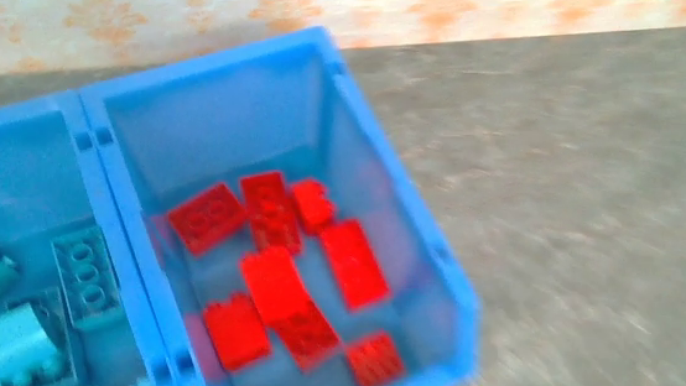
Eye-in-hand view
### Out of the red lego near column 212, row 217 and the blue bin near column 183, row 128, which is the smaller object in actual size?
the red lego

### With respect to the picture, does the red two-by-four brick near column 233, row 323 head down or up to reach the blue bin near column 183, row 128?
up

### Does the red two-by-four brick near column 233, row 323 need to move down or up in the image so that it reaches the red lego near column 212, row 217?
up

### what sideways direction should the blue bin near column 183, row 128 move in to be centred in the image horizontally?
right

### Left or right: in which direction does the red two-by-four brick near column 233, row 323 need to move to be horizontally centred, with the camera kept still?
right

### State which way the red lego near column 212, row 217 must move sideways for it to be horizontally centred in the photo.
right

